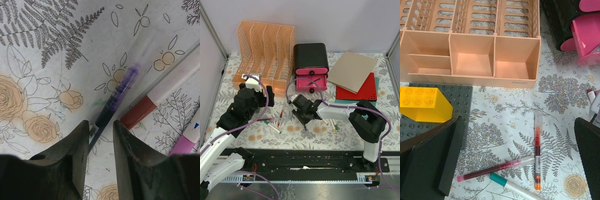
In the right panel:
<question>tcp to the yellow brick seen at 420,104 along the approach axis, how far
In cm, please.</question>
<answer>8 centimeters</answer>
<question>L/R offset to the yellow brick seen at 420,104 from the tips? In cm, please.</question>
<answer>14 centimeters left</answer>
